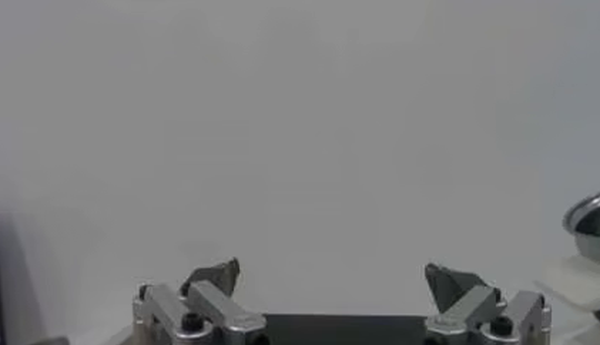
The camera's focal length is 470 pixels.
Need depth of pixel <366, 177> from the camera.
688 millimeters
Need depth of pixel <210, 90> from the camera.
713 millimeters
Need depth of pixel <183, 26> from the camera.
714 millimeters
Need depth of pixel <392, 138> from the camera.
680 millimeters
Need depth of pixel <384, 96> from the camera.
679 millimeters
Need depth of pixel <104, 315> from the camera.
752 millimeters
